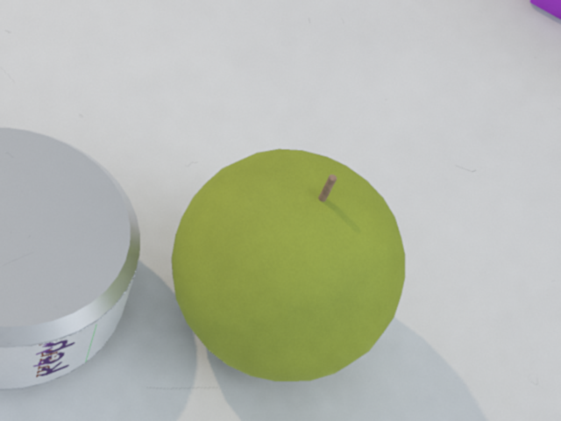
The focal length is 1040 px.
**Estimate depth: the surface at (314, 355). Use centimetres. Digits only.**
31.7

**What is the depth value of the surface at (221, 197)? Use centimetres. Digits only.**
32.1

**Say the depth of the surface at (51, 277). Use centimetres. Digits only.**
31.5

